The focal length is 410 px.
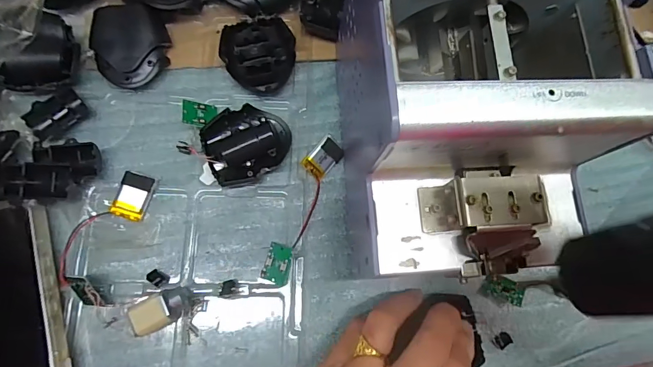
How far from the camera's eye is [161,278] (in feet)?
0.89

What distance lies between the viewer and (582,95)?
173mm

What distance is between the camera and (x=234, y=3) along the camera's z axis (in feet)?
1.02

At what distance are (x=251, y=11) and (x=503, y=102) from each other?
8.67 inches

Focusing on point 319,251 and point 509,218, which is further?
point 319,251

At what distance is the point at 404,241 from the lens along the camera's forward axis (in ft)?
0.72

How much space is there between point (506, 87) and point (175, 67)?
9.46 inches

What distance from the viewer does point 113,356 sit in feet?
0.87

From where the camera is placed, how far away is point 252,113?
0.30 meters

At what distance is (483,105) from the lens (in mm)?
169

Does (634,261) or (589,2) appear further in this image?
(589,2)

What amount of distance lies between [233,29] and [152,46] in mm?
58

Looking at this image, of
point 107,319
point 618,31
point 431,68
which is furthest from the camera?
point 431,68

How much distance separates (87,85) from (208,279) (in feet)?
0.54

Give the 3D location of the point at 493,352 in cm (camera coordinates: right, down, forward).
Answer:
(11.7, 11.8, 28.4)

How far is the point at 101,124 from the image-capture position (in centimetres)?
29.9

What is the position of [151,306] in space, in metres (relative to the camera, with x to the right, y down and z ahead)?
(-0.106, 0.075, 0.254)

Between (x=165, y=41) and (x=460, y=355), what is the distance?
0.29 metres

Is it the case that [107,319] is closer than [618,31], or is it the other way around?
[618,31]

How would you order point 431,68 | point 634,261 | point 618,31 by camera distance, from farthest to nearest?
point 431,68, point 618,31, point 634,261

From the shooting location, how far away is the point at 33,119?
28.6cm

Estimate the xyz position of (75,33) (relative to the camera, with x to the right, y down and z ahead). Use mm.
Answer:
(-190, -115, 316)
